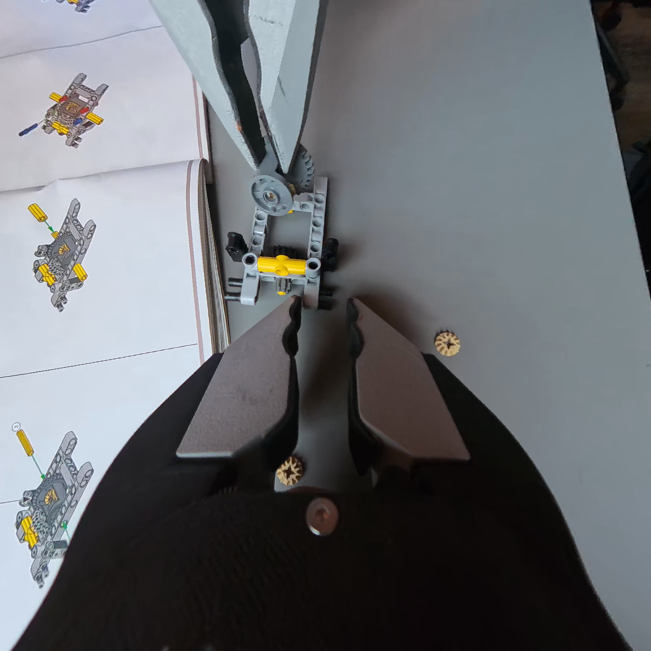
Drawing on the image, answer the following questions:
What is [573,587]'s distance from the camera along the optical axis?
0.147 ft

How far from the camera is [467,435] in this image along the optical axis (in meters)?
0.068

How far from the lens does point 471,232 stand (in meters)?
0.161

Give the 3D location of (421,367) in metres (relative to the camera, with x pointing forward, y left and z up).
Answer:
(0.088, -0.031, -0.014)

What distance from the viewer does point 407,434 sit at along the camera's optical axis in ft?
0.224

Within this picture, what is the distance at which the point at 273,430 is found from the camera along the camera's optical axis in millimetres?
69

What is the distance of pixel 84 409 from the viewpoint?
14.5 cm

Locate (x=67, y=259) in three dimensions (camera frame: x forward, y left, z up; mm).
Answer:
(160, 151, 39)

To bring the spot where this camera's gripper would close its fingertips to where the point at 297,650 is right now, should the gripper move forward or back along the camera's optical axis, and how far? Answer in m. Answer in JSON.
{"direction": "back", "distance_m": 0.116}

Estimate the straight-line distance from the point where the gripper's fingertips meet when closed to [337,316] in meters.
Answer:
0.012

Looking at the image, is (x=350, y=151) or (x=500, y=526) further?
(x=350, y=151)

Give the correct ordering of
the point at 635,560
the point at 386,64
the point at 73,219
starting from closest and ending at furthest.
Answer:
the point at 635,560
the point at 73,219
the point at 386,64

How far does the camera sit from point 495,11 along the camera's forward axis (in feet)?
0.644

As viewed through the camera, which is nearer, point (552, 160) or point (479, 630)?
point (479, 630)

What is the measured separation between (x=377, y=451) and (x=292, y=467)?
8.2 cm

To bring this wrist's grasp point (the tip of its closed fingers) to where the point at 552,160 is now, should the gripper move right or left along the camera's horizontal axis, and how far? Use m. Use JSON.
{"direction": "right", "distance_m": 0.140}

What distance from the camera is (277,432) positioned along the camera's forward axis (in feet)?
0.227

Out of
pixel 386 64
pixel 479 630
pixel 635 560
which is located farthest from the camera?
pixel 386 64

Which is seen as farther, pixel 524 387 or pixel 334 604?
pixel 524 387

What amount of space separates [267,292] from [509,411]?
0.143 metres

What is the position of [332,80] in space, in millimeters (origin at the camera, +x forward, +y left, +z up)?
(190, -5, 171)

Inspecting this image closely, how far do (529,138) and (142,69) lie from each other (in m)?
0.270

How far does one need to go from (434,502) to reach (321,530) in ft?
0.073

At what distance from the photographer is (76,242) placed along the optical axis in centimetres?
16.1

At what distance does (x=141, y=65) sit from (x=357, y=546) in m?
0.305

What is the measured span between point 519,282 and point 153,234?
20.8 centimetres

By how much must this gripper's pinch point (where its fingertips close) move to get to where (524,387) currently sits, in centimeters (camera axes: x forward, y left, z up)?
(-1.2, -10.3, -4.7)
